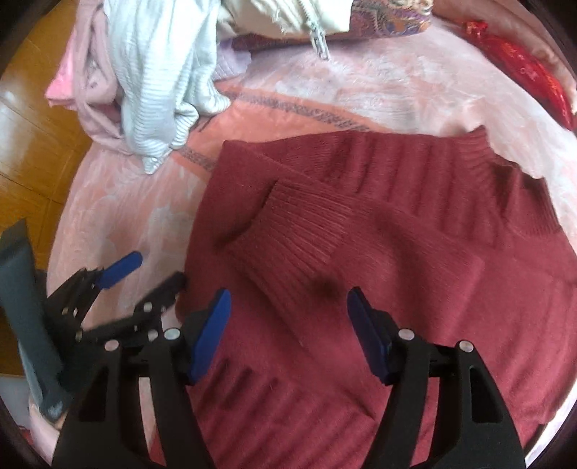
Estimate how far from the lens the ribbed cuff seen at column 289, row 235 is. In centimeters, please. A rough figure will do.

It's roughly 15 centimeters from the lens.

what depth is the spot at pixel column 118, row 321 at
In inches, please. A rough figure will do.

Depth: 4 inches.

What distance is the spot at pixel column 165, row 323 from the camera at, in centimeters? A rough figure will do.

That's 20 centimeters.

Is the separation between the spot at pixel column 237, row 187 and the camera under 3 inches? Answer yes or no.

No

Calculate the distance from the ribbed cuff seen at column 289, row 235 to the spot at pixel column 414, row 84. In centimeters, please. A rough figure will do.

Somewhere around 24 centimeters.

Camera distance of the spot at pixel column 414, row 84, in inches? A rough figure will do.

That's 8 inches.

